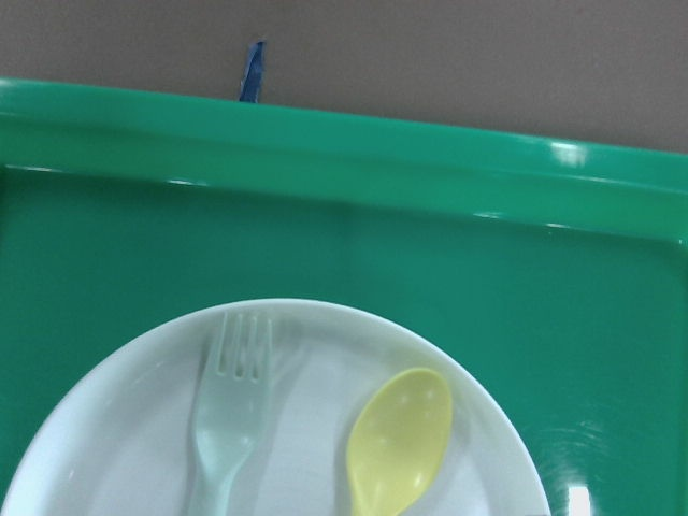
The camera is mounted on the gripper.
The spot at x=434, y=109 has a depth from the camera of 8 in.
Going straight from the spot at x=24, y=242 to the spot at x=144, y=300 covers 2 in.
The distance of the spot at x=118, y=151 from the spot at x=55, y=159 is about 1 in.
